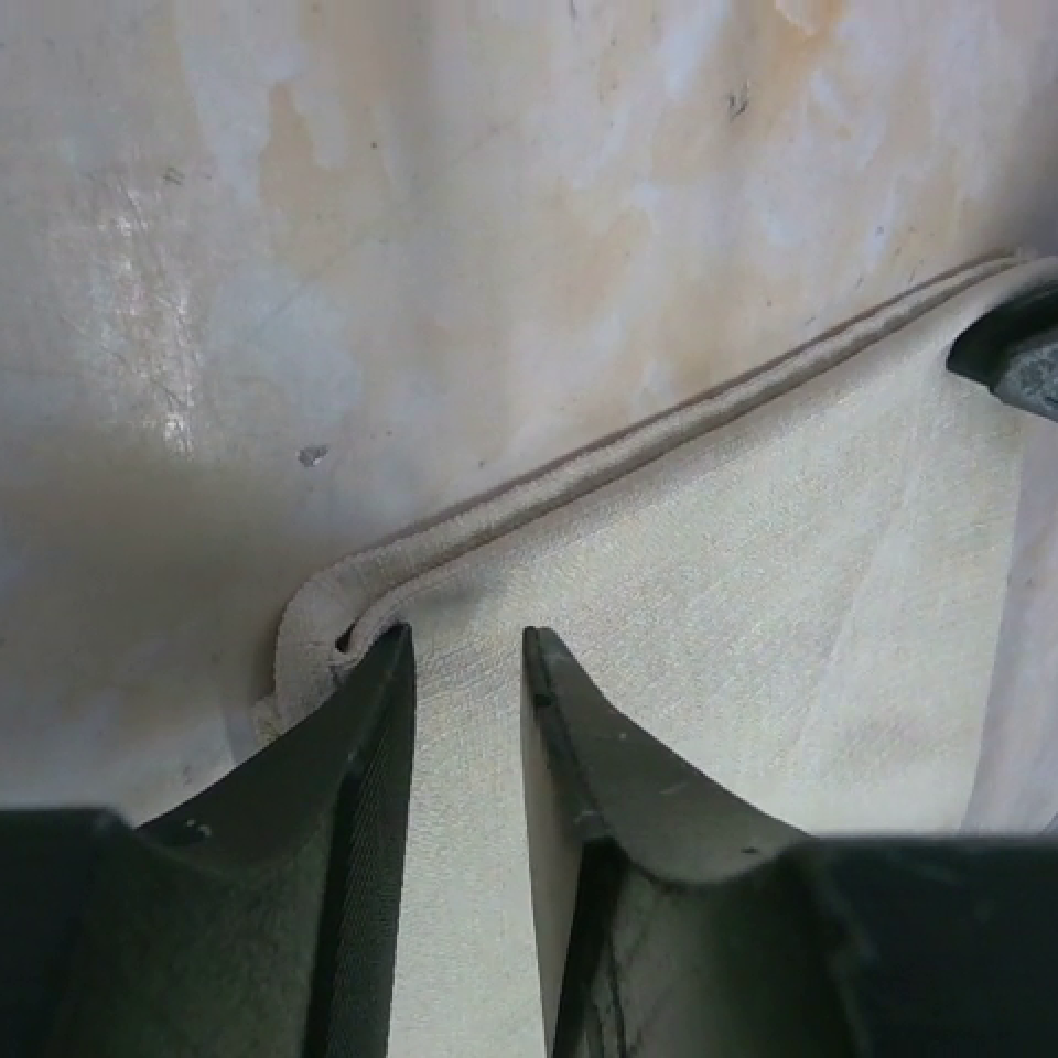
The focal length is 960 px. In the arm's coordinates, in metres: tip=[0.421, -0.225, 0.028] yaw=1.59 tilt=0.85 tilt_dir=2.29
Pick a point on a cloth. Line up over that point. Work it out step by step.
Cloth: pixel (757, 552)
Spot straight below the gripper: (432, 634)
Gap right in the picture ≈ 0.097 m
Gap up in the picture ≈ -0.012 m, after correcting for the viewing angle (in raw pixels, the point is above the landing spot)
Picture right, in the arm's axes = (cos(yaw), sin(yaw)) = (cos(1.59), sin(1.59)) = (-0.019, 1.000)
Picture up, in the arm's axes = (-sin(yaw), cos(yaw)) = (-1.000, -0.019)
Move = gap right × picture right + gap up × picture up = 0.097 × (-0.019, 1.000) + (-0.012) × (-1.000, -0.019) = (0.010, 0.097) m
New position = tip + move = (0.421, -0.225) + (0.010, 0.097) = (0.431, -0.128) m
Distance to move = √(0.010² + 0.097²) = 0.098 m
Lined up already (within 0.02 m)? 0.098 ≥ 0.02, so no
